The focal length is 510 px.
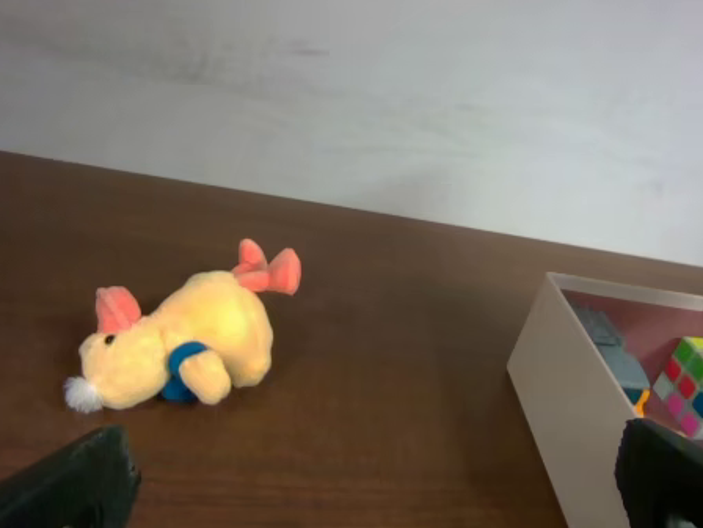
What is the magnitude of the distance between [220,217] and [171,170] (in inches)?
4.34

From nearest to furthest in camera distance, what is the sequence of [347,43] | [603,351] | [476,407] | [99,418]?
[99,418] < [603,351] < [476,407] < [347,43]

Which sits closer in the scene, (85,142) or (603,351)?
(603,351)

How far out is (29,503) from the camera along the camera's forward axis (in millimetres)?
70

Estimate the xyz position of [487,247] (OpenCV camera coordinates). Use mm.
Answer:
(162, -19, 599)

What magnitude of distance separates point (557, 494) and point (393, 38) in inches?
17.72

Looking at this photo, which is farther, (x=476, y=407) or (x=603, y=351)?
(x=476, y=407)

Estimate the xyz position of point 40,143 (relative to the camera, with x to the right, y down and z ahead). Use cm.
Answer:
(-34.5, -13.3, 58.4)

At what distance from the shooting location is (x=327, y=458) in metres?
0.30

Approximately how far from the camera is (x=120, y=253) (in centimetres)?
45.2

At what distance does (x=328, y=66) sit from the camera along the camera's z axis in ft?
1.79

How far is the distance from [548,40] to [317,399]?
448mm

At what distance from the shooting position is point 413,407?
13.75 inches

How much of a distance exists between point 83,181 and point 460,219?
430 mm

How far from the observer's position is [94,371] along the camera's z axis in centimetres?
29.0

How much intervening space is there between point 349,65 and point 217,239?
9.13 inches

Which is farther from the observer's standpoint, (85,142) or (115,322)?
(85,142)

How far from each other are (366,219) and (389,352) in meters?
0.24

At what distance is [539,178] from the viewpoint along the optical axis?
24.01 inches

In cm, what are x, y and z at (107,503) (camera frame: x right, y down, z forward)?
(-4.2, 4.1, 9.0)

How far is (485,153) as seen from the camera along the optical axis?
0.59 metres

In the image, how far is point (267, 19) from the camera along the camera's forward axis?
1.720 feet

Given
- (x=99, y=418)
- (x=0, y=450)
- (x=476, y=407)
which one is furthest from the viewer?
(x=476, y=407)
